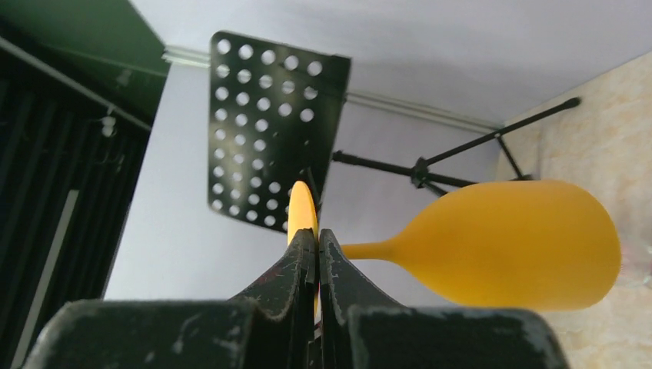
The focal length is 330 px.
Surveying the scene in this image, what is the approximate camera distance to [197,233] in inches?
34.43

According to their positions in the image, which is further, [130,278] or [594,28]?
[130,278]

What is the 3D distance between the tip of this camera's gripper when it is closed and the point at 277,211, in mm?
590

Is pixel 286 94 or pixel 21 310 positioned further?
pixel 21 310

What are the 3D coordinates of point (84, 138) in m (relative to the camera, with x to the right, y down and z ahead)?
(-1.602, -0.318, 2.175)

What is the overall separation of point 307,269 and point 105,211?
2964mm

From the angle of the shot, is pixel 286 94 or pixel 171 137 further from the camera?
pixel 171 137

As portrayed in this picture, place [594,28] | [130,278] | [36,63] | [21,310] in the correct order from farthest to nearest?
[21,310], [36,63], [130,278], [594,28]

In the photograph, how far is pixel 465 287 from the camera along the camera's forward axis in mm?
170

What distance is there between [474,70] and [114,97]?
2.149 metres

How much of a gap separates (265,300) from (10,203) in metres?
2.387

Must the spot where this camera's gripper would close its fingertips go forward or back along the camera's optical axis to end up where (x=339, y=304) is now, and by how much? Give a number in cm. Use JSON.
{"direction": "back", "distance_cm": 8.0}

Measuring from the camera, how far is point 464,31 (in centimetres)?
57.4

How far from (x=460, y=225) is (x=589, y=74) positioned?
63.6 cm

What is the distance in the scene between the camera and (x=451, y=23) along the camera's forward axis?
56.1 cm

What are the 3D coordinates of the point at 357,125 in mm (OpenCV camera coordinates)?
(85, -168, 916)

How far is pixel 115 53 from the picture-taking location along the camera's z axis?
1.392m

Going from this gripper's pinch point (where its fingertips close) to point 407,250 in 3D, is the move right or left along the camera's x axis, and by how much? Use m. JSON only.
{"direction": "right", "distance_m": 0.048}

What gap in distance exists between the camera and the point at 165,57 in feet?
2.934

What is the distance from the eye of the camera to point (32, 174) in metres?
1.834

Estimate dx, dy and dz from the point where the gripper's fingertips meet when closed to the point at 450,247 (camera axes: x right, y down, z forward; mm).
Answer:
(68, 11, 22)

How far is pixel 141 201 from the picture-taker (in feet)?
2.882

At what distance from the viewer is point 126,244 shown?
86.8 centimetres

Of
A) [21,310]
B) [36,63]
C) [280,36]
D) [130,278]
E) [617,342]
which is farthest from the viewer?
[21,310]

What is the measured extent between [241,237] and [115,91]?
1.629m

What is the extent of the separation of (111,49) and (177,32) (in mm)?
812

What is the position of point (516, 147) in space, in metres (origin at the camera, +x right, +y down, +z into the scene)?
(0.462, -0.094, 0.803)
